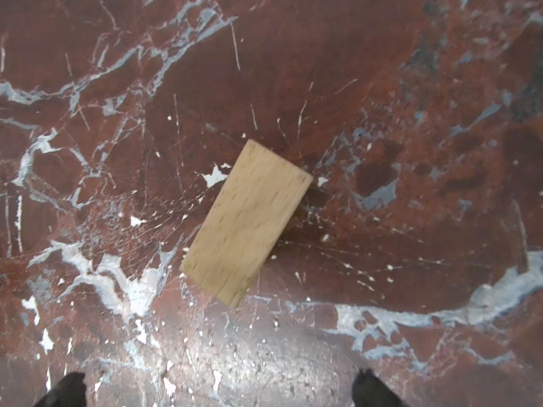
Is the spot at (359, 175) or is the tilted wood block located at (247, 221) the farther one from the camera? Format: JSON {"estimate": "spot at (359, 175)"}
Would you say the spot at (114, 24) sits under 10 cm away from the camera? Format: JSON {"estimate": false}
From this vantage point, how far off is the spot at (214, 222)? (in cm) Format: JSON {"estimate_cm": 12.8}
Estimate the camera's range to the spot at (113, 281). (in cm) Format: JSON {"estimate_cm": 16.2}
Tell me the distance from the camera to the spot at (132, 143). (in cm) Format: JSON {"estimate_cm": 15.8}
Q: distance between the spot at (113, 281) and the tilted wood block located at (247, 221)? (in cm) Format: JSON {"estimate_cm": 9.3}
